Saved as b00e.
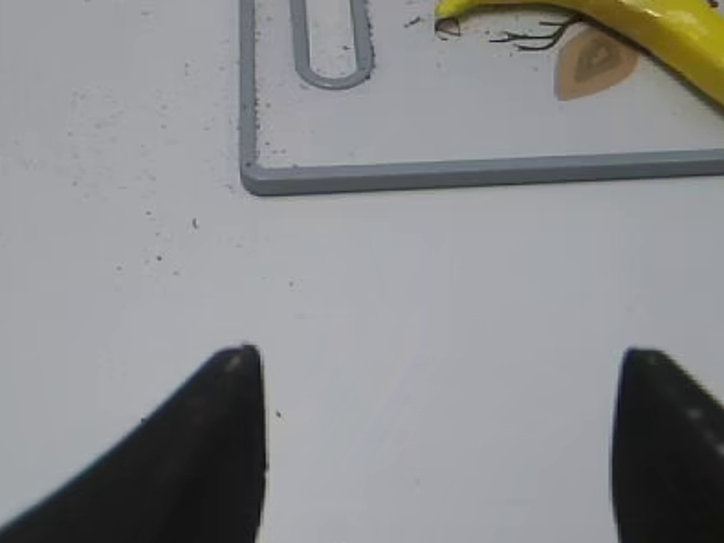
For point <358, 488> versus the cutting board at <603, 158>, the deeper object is the cutting board at <603, 158>.
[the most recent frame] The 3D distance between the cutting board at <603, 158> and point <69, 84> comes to 11 inches.
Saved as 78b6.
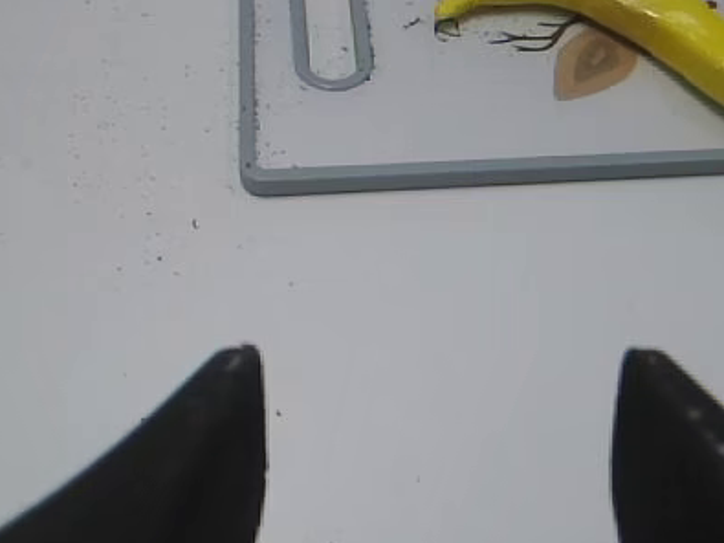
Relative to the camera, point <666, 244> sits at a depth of 16 inches.
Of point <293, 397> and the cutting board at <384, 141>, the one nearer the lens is point <293, 397>.
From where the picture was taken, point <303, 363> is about 15 inches away.
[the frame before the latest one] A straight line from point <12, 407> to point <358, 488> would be 5 inches long.
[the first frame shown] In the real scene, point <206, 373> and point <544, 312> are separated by 11 inches, point to point.
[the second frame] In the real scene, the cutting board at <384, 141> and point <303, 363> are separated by 5 inches, point to point.
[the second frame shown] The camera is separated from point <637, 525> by 4 inches.
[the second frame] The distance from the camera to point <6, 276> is 16 inches.
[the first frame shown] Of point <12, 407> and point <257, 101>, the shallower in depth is point <12, 407>.
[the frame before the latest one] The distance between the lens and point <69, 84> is 18 inches.
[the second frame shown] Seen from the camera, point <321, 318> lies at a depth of 15 inches.
